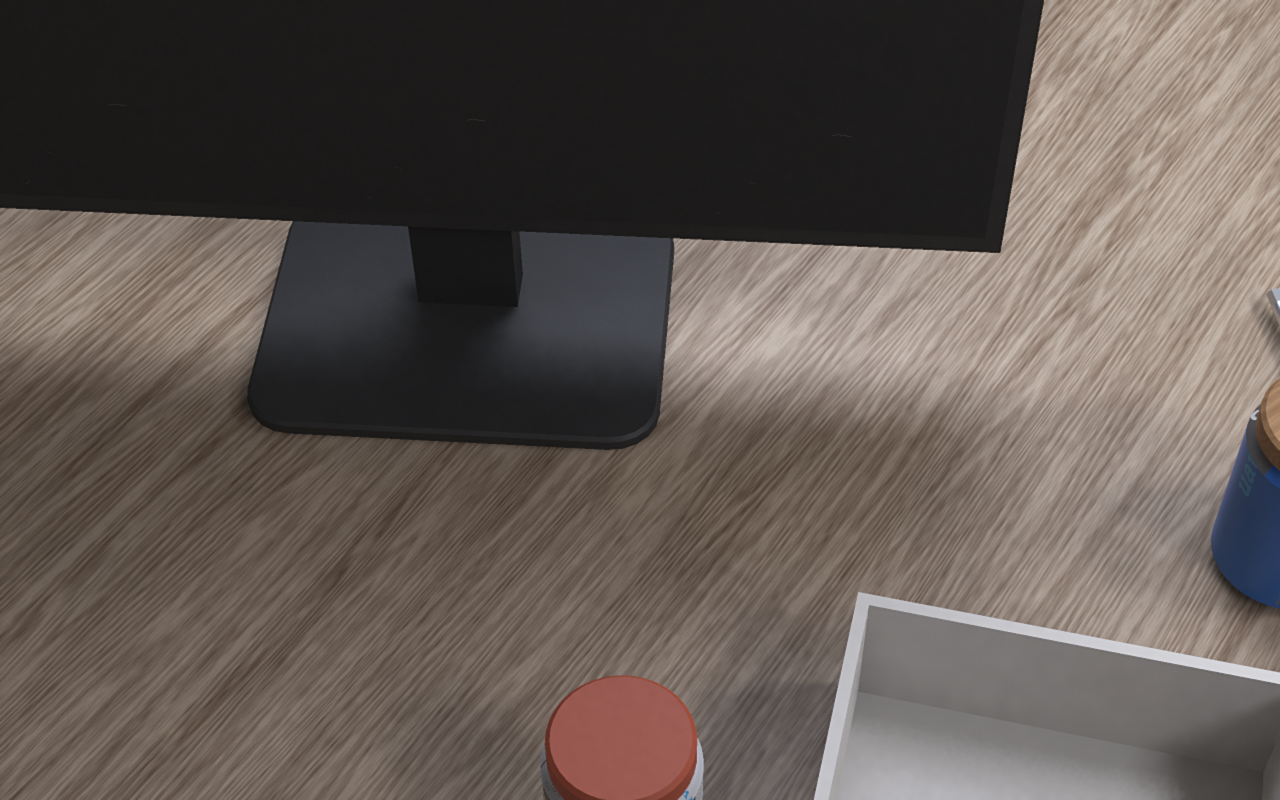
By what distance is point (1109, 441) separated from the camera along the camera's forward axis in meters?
1.073

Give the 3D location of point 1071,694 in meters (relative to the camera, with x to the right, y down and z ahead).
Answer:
(0.196, 0.134, 0.933)

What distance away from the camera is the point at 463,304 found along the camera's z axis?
1.129 metres

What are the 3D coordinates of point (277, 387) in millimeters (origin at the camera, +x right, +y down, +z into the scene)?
(-193, -7, 1091)

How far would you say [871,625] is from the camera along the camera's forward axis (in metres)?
0.930

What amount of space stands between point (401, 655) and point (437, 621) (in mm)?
25

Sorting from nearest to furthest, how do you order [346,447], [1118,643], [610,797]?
1. [610,797]
2. [1118,643]
3. [346,447]

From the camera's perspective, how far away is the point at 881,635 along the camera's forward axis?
93.4 centimetres

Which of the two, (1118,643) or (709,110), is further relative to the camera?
(709,110)

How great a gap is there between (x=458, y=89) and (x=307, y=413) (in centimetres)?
19.8

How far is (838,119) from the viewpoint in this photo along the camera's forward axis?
3.255 feet

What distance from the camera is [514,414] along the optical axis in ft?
3.535

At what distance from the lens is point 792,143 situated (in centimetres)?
100.6

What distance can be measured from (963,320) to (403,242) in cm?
31.6

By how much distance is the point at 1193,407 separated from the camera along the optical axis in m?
1.088

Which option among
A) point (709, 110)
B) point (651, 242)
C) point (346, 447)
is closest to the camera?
point (709, 110)

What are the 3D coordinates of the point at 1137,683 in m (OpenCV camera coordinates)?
(0.221, 0.126, 0.914)

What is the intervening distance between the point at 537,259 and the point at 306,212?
0.143m

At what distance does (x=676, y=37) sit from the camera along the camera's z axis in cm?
96.1

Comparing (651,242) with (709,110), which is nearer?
(709,110)

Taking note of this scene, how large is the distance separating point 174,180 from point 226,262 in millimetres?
113

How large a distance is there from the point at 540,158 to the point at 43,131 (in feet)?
0.829

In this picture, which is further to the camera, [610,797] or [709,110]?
[709,110]
